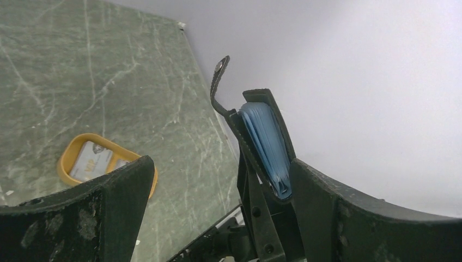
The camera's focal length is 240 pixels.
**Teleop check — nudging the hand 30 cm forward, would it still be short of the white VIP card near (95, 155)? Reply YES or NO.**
NO.

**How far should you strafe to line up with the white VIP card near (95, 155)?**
Something like 10.8 in to the left.

